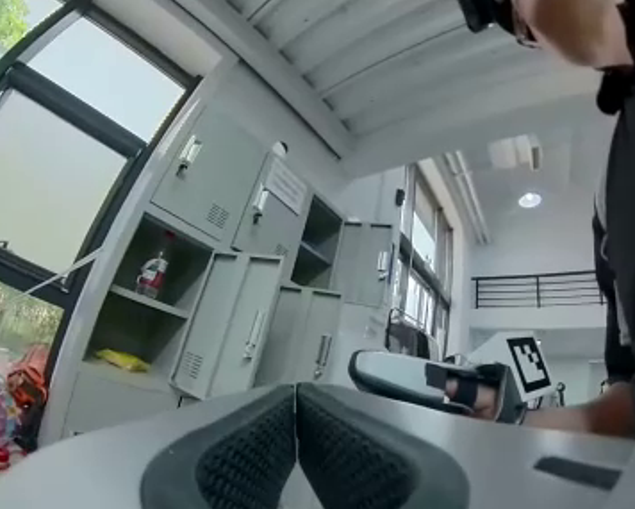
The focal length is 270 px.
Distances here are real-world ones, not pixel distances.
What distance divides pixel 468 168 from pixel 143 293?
18.547 ft

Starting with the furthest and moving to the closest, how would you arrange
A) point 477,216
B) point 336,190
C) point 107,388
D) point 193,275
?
point 477,216 → point 336,190 → point 193,275 → point 107,388

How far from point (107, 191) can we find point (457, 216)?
631.0 cm

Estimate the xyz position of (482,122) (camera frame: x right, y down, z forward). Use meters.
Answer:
(1.052, -0.835, 1.487)

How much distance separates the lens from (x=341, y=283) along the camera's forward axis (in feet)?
4.063

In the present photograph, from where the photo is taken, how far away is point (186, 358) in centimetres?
67.1

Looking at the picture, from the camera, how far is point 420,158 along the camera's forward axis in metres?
1.892

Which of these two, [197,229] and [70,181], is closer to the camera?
[197,229]

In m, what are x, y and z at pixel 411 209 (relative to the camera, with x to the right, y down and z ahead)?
(1.408, -0.671, 3.939)

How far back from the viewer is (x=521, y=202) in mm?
5270

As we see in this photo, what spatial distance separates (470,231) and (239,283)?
6969mm

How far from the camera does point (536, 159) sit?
3.942 meters

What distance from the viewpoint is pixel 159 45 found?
129.8cm

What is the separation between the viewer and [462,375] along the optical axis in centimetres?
19.1

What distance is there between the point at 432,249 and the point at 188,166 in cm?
499.9

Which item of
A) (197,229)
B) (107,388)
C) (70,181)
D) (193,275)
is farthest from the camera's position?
(70,181)

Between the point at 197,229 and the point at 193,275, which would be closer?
the point at 197,229

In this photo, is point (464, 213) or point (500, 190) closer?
point (500, 190)

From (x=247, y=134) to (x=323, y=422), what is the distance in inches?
39.97

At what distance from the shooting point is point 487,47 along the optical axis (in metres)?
1.261

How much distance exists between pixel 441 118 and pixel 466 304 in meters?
5.433

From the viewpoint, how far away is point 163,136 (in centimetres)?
131.0

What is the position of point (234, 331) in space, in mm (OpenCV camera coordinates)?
(-215, 201, 664)
